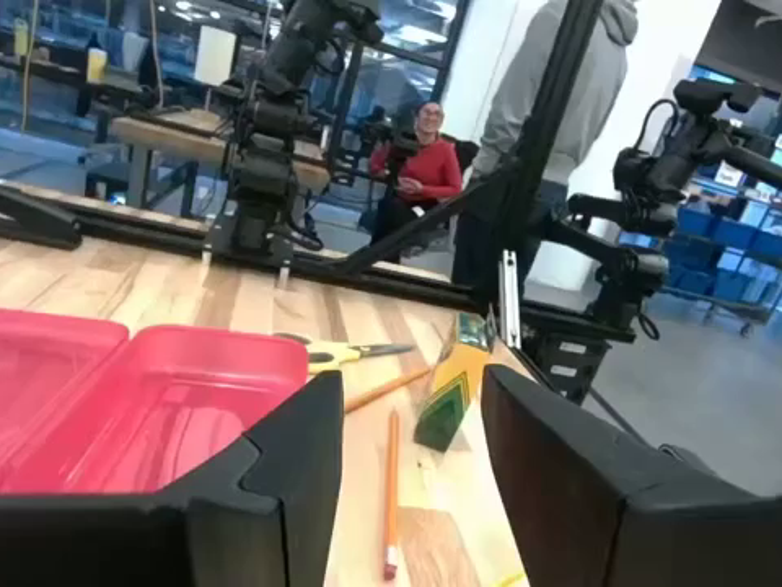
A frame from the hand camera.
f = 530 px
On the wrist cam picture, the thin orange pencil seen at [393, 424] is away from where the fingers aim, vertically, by 20.1 cm down.
